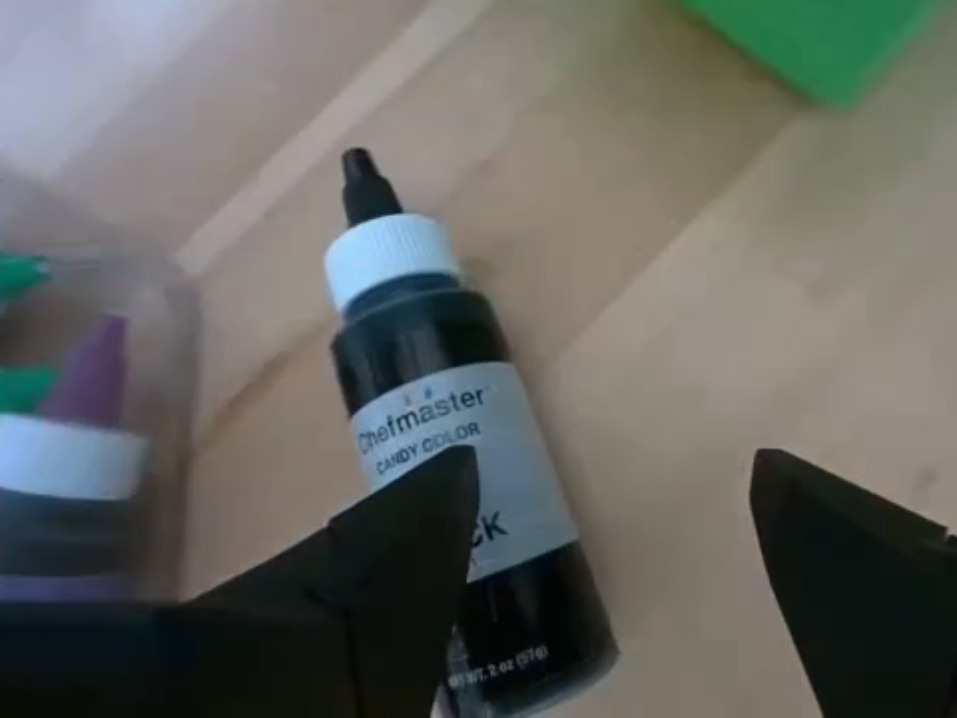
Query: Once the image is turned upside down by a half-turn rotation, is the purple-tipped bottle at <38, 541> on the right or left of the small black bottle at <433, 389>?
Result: right
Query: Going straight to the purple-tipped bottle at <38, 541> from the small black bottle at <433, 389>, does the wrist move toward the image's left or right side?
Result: left
